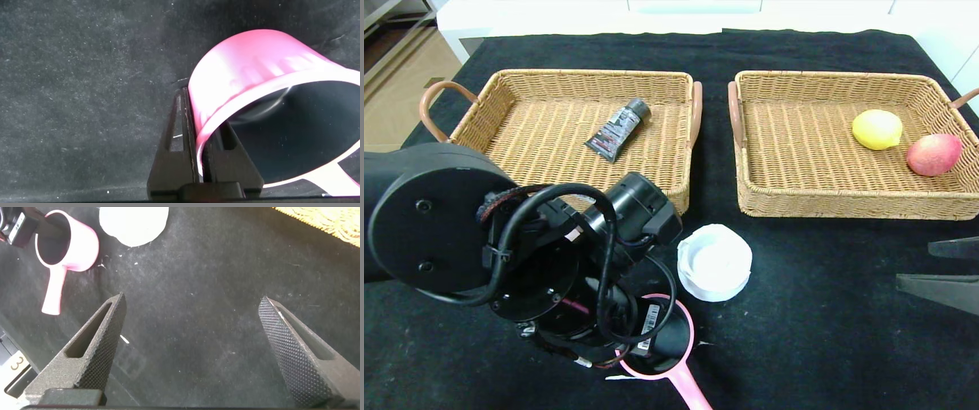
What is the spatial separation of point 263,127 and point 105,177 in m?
0.161

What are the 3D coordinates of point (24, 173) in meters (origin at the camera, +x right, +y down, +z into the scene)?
(-0.143, 0.069, 0.169)

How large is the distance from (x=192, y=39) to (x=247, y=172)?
77mm

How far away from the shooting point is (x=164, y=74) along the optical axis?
0.120m

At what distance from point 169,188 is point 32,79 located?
11.2cm

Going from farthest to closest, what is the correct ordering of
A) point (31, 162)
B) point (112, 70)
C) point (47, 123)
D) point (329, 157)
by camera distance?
point (31, 162) → point (47, 123) → point (112, 70) → point (329, 157)

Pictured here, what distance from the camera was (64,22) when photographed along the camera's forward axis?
95 millimetres

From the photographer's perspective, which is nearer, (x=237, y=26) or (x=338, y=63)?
(x=237, y=26)

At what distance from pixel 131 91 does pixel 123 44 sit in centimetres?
3.3

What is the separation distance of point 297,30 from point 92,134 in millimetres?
164

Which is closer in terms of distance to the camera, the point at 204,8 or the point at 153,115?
the point at 204,8

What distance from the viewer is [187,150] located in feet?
0.227

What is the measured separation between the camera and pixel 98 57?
0.108 meters

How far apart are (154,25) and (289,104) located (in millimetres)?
91

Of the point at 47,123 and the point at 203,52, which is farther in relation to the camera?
the point at 47,123

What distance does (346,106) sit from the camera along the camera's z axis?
3.21 inches

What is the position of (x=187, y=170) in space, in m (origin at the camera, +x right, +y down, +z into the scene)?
(0.004, 0.024, 0.063)

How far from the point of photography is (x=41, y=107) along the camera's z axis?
0.127 metres

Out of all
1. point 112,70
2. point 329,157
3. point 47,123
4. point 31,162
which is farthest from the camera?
point 31,162

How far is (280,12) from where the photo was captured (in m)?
0.103

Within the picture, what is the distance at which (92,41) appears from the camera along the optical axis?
10.2 centimetres

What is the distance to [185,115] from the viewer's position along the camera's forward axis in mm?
83

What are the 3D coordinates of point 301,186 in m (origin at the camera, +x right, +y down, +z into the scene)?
(0.176, 0.121, 0.254)
